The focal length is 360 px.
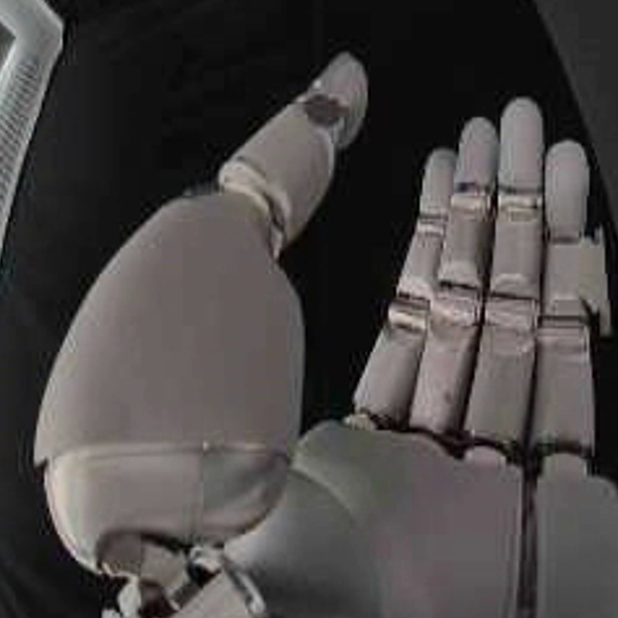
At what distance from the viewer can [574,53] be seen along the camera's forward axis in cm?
29.7

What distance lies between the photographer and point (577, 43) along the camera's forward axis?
0.28 metres

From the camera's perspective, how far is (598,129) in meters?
0.29

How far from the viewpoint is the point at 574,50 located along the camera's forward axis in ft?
0.97

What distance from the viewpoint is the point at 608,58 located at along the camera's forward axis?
0.23 m

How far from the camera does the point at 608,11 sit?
8.20 inches

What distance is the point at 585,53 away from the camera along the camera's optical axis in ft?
0.90

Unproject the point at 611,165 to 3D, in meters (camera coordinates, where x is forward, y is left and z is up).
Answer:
(0.278, -0.324, 0.108)

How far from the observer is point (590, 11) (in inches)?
9.43

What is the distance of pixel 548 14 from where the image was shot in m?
0.33
